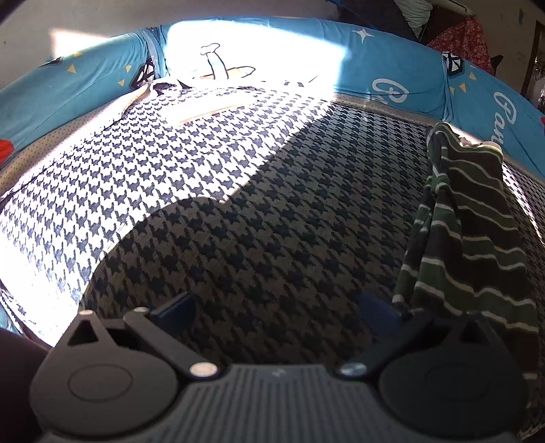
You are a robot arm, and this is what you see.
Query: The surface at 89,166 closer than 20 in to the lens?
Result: Yep.
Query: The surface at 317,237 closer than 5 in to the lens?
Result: Nope.
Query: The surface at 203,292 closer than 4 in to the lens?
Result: Nope.
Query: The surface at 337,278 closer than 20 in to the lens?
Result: Yep.
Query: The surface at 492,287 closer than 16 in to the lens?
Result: Yep.
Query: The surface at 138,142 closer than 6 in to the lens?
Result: Nope.
